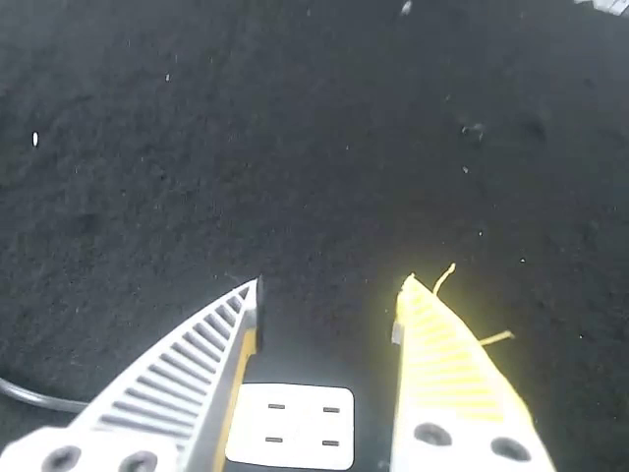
> From the camera's point of view, which is nearer: the point at (x=83, y=77) or the point at (x=409, y=414)? Reply in plain English.
The point at (x=83, y=77) and the point at (x=409, y=414) differ in depth, and the closer of them is the point at (x=409, y=414).
> What's the depth to the point at (x=455, y=335)? Roughly is fine. Reply in plain English.
The camera is separated from the point at (x=455, y=335) by 4 inches.
> Calculate the distance from the point at (x=310, y=77) to the point at (x=245, y=95). Roughly is fine. Reply in plain English.
As the crow flies, the point at (x=310, y=77) to the point at (x=245, y=95) is 2 inches.
